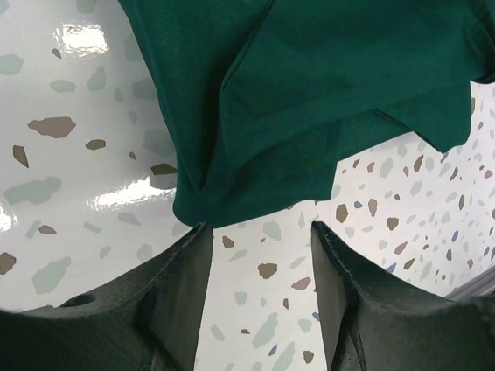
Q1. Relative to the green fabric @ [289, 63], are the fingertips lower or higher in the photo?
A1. Lower.

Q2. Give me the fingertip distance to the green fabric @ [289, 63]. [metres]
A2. Approximately 0.086m.

